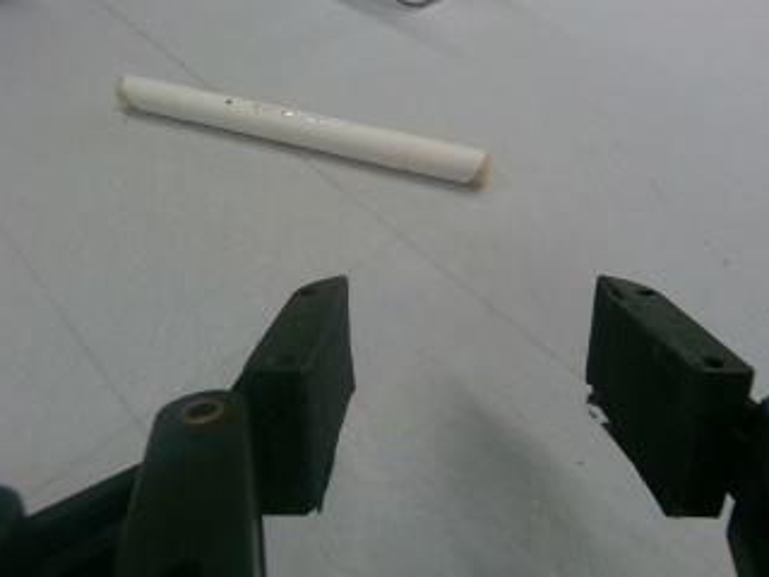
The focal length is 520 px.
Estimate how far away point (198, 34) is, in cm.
24.2
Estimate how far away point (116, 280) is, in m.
0.157
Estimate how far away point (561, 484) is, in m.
0.127
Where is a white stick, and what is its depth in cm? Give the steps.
Pixel: (301, 128)
Endpoints: (115, 89), (486, 170)
Size in pixels = sqrt((486 - 115)^2 + (170 - 89)^2) = 380 px
Real size ≈ 14.5 cm
Distance from the camera = focal length * real size / size in pixels = 520 * 14.5 / 380 = 19.8 cm
